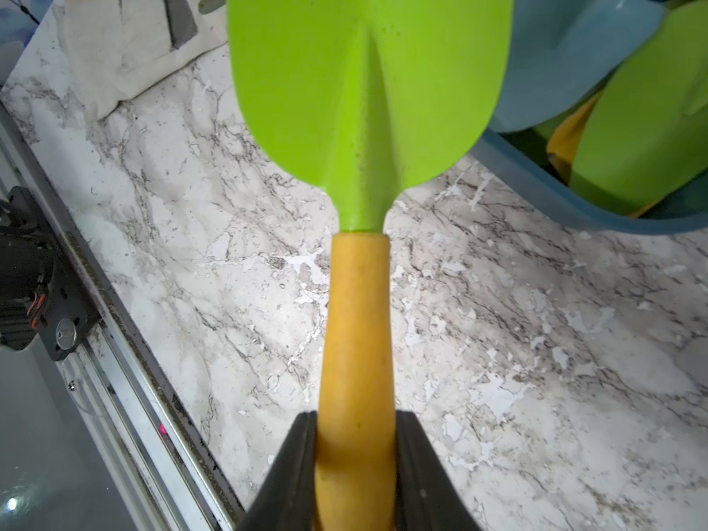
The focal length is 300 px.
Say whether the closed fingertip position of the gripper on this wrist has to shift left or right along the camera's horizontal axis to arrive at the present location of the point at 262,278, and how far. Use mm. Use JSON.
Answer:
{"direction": "left", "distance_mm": 78}

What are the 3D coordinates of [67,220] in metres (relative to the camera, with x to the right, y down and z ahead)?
(-0.329, -0.048, 0.332)

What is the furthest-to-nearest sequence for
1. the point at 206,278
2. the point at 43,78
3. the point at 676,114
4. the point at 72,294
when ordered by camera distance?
the point at 43,78
the point at 72,294
the point at 206,278
the point at 676,114

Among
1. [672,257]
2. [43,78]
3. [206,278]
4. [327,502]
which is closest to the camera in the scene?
[327,502]

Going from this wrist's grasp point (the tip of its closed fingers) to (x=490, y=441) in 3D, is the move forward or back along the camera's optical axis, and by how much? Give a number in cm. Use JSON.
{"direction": "forward", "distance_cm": 10.6}

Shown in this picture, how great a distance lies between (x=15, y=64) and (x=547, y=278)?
646mm

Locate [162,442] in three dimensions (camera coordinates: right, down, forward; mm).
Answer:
(-180, 154, 274)

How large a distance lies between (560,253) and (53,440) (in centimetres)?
50.6

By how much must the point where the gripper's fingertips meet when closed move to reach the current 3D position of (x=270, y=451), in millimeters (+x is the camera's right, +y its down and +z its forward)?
(-68, 94, 150)

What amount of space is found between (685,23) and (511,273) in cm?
13.3

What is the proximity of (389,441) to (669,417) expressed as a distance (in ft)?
0.683

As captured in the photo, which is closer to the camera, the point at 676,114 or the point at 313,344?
the point at 676,114

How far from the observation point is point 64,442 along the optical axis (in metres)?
0.307

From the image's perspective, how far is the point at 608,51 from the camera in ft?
0.480

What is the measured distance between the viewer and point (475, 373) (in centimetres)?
20.6

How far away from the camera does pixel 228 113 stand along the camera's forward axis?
27.6 centimetres

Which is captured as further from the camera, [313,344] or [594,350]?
[313,344]

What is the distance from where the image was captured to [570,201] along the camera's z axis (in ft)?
0.452

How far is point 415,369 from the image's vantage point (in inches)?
8.54

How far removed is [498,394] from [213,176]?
0.947ft

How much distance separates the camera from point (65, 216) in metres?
0.334

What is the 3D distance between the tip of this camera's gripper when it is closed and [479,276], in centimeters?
15.0

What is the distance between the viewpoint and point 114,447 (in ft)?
0.934

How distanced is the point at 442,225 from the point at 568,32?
0.382 ft

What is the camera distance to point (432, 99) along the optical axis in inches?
3.15

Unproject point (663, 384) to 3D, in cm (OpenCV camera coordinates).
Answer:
(18.1, 6.5, 17.8)

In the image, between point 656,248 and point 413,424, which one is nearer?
point 413,424
